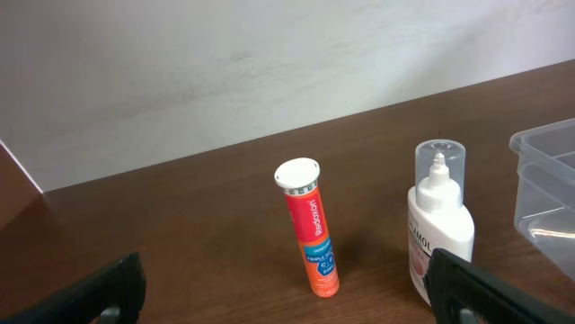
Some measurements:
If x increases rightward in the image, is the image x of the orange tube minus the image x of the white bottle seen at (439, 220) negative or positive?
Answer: negative
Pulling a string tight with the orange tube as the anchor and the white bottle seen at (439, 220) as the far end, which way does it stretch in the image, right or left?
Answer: right
